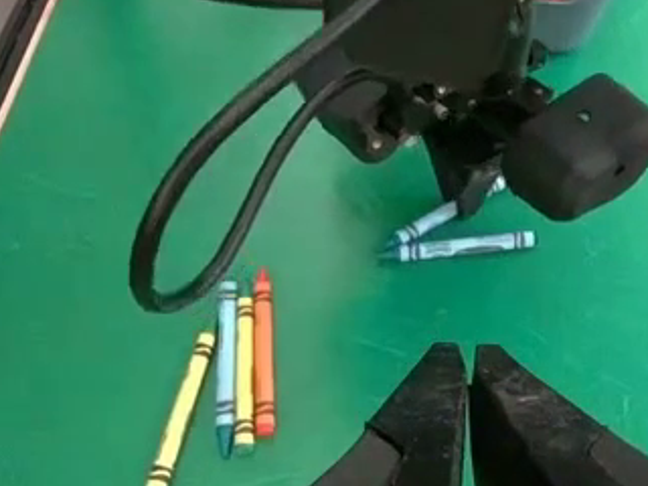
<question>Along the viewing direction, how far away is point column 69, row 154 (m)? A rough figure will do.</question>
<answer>0.41 metres</answer>
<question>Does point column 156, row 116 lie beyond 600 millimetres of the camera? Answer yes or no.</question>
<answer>no</answer>
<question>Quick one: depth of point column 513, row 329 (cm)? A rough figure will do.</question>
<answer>33 centimetres</answer>
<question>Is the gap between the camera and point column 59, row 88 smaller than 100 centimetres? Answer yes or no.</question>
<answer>yes</answer>
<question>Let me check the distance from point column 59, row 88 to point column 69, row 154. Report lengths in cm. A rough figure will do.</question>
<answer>6 centimetres</answer>
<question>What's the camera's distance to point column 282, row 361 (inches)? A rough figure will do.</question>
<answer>13 inches</answer>
